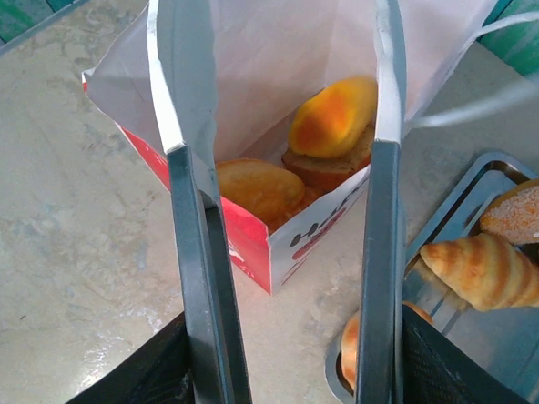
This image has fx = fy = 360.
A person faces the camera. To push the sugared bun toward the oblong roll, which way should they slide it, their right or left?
right
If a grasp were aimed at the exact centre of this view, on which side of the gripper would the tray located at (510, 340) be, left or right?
right
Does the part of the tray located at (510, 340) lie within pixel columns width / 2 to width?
yes
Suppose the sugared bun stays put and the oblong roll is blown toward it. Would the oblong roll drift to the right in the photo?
yes
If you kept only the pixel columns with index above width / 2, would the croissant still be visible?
yes
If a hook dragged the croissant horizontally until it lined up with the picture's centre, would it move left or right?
left
